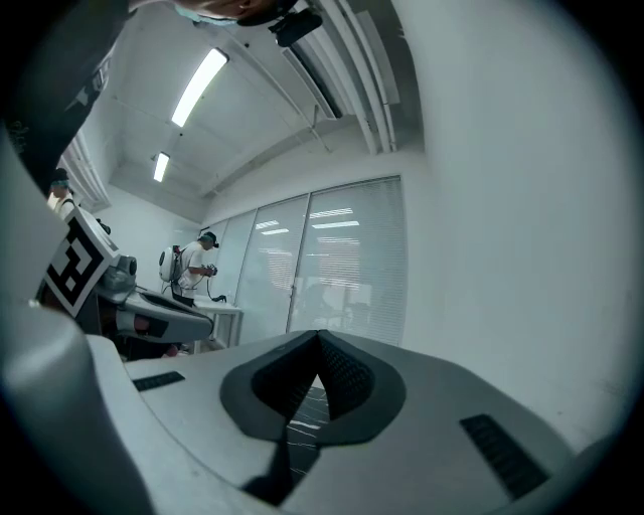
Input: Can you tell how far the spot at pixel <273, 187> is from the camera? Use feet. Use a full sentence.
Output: The distance between the lens and the spot at pixel <273, 187> is 7.6ft.
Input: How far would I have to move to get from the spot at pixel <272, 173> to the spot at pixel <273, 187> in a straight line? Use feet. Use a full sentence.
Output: The distance of the spot at pixel <272, 173> from the spot at pixel <273, 187> is about 1.4ft.
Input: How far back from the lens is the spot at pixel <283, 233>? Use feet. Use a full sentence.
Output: Relative to the camera, the spot at pixel <283, 233> sits at a depth of 6.3ft.
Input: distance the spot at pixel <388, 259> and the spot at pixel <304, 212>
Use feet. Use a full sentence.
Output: As the crow flies, the spot at pixel <388, 259> to the spot at pixel <304, 212> is 3.8ft.
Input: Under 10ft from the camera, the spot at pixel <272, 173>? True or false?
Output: True.
